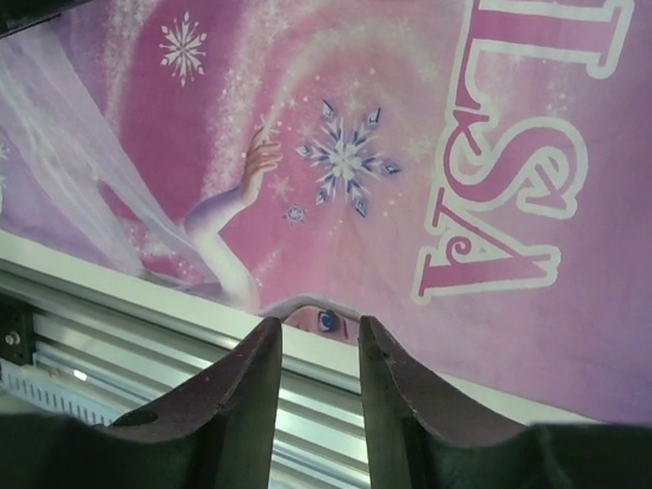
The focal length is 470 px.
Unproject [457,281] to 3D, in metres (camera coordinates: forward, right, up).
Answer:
(0.279, 0.078, -0.022)

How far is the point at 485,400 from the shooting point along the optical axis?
291mm

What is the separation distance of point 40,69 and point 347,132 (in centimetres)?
25.8

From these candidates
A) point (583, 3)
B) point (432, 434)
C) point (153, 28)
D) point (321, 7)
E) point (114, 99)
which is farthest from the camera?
point (114, 99)

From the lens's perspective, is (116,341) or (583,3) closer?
(583,3)

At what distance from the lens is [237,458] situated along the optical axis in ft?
0.245

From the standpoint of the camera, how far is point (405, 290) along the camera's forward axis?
0.962 ft

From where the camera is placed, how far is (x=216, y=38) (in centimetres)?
29.8

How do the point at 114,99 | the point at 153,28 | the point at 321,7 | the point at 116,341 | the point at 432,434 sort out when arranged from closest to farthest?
1. the point at 432,434
2. the point at 321,7
3. the point at 153,28
4. the point at 114,99
5. the point at 116,341

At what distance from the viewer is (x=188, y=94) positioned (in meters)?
0.318

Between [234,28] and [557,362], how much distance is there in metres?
0.275

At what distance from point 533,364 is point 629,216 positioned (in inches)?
3.83

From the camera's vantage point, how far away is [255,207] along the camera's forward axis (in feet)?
1.048

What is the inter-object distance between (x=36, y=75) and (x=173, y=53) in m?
0.136

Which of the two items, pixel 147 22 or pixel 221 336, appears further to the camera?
pixel 221 336

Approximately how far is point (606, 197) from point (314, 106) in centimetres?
16.6

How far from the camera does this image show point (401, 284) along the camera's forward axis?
29.3 centimetres

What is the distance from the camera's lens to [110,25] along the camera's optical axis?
33.0cm

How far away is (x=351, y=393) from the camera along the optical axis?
335mm

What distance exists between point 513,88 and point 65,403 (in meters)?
0.487

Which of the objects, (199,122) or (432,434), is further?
(199,122)

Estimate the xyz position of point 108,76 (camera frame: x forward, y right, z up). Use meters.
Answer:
(0.342, -0.156, 0.120)

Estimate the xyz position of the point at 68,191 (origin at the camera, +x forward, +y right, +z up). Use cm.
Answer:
(38.7, -21.0, 4.3)
